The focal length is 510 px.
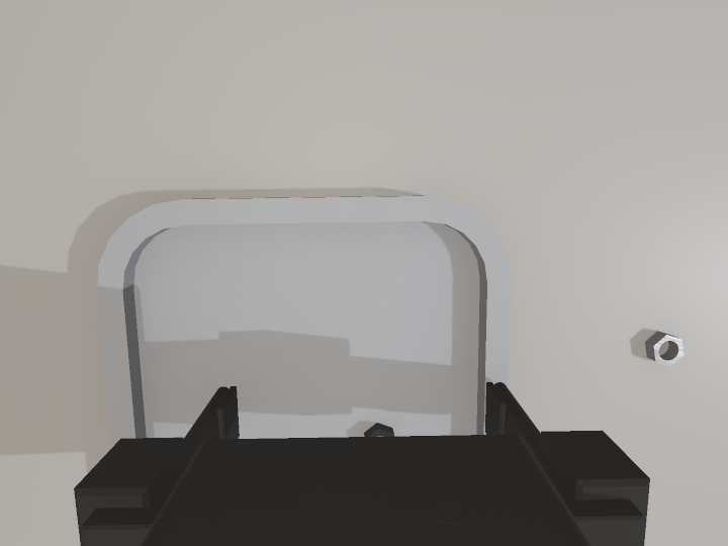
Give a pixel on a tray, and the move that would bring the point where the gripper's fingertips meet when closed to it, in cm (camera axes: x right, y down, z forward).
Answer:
(304, 315), offset (-1.8, -2.8, 0.3)

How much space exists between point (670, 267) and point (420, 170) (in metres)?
0.089

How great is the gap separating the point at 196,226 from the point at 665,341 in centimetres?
15.4

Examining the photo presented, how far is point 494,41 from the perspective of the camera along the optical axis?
0.508 ft

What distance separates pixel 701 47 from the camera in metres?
0.158

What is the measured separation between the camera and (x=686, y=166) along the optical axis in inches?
6.45

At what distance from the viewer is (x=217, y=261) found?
6.19 inches

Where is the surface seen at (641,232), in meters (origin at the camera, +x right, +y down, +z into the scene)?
(0.090, -0.013, 0.166)

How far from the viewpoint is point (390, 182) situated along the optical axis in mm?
160

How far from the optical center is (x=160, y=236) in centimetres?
15.5

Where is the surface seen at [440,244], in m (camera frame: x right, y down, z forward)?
(0.024, -0.009, 0.160)

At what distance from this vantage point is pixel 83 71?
0.150 m

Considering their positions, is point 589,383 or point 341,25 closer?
point 341,25

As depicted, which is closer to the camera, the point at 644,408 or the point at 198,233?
the point at 198,233

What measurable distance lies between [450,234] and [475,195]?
0.049 feet

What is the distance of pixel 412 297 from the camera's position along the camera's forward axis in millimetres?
162

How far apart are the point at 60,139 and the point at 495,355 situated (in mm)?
146

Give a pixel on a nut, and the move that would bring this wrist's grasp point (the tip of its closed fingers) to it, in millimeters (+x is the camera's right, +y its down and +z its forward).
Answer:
(669, 354), offset (103, -15, 13)

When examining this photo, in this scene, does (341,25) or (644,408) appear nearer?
(341,25)
